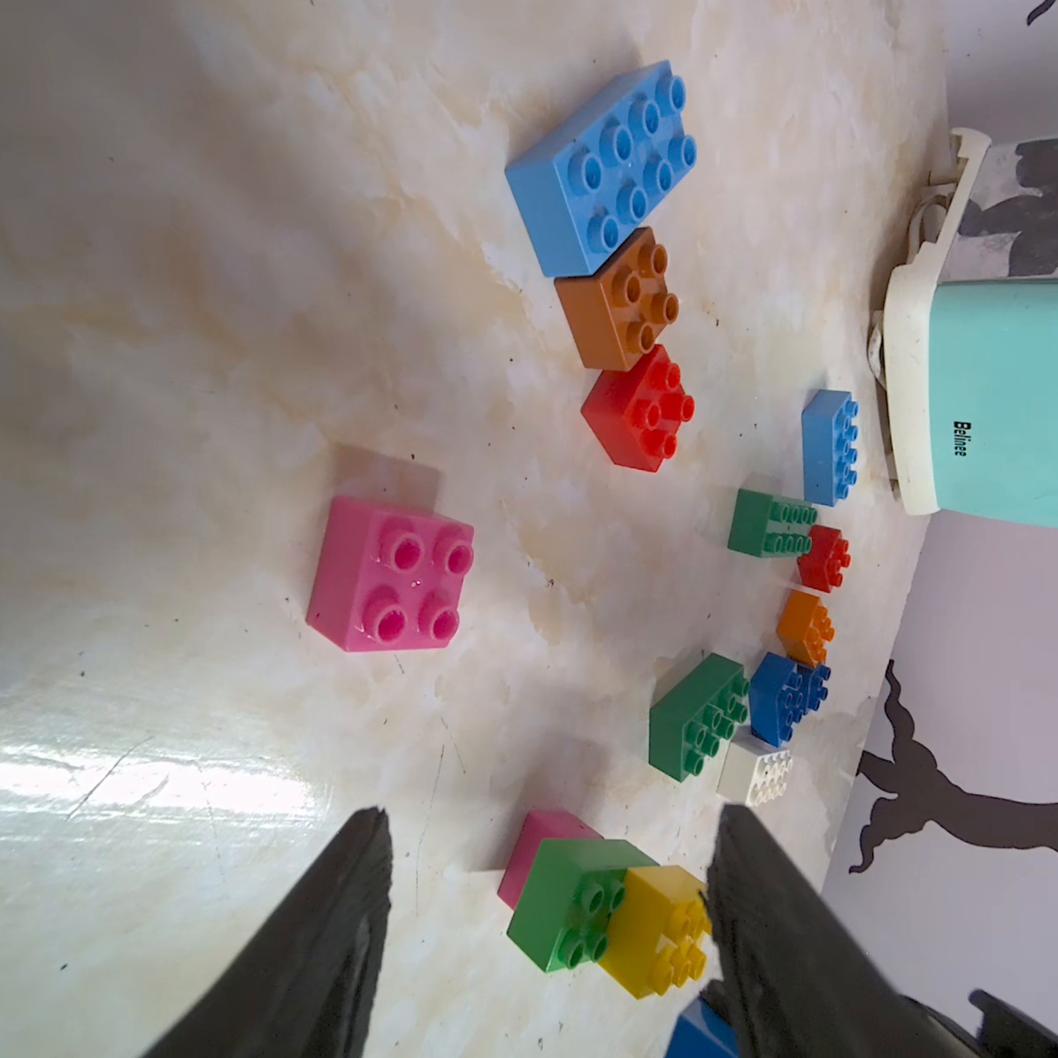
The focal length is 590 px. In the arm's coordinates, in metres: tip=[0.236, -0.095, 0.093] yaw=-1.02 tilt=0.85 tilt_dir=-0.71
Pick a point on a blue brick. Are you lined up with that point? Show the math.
Blue brick: pixel (612, 160)
Going straight down, the gripper lands at: (308, 672)
Error right in the image ≈ 0.085 m
Error up in the image ≈ 0.120 m
Image right, in the arm's axes = (cos(yaw), sin(yaw)) = (cos(-1.02), sin(-1.02)) = (0.523, -0.852)
Image up, in the arm's axes = (-sin(yaw), cos(yaw)) = (0.852, 0.523)
Move = error right * image right + error up * image up = 0.085 * (0.523, -0.852) + 0.120 * (0.852, 0.523) = (0.147, -0.010) m
Goal = tip + move = (0.236, -0.095) + (0.147, -0.010) = (0.383, -0.105) m
Length of the move = sqrt(0.147^2 + (-0.010)^2) = 0.147 m
Lined up (within 0.02 m)? 0.147 >= 0.02, so no
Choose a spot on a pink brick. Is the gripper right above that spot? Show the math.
Pink brick: pixel (394, 555)
Going straight down, the gripper lands at: (308, 672)
Error right in the image ≈ 0.011 m
Error up in the image ≈ 0.032 m
Image right, in the arm's axes = (cos(yaw), sin(yaw)) = (cos(-1.02), sin(-1.02)) = (0.523, -0.852)
Image up, in the arm's axes = (-sin(yaw), cos(yaw)) = (0.852, 0.523)
Move = error right * image right + error up * image up = 0.011 * (0.523, -0.852) + 0.032 * (0.852, 0.523) = (0.033, 0.007) m
Goal = tip + move = (0.236, -0.095) + (0.033, 0.007) = (0.269, -0.088) m
Length of the move = sqrt(0.033^2 + 0.007^2) = 0.034 m
Lined up (within 0.02 m)? 0.034 >= 0.02, so no
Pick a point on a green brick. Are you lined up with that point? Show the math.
Green brick: pixel (571, 897)
Going straight down, the gripper lands at: (308, 672)
Error right in the image ≈ 0.064 m
Error up in the image ≈ -0.090 m
Image right, in the arm's axes = (cos(yaw), sin(yaw)) = (cos(-1.02), sin(-1.02)) = (0.523, -0.852)
Image up, in the arm's axes = (-sin(yaw), cos(yaw)) = (0.852, 0.523)
Move = error right * image right + error up * image up = 0.064 * (0.523, -0.852) + (-0.090) * (0.852, 0.523) = (-0.043, -0.102) m
Goal = tip + move = (0.236, -0.095) + (-0.043, -0.102) = (0.193, -0.197) m
Length of the move = sqrt((-0.043)^2 + (-0.102)^2) = 0.111 m
Lined up (within 0.02 m)? 0.111 >= 0.02, so no
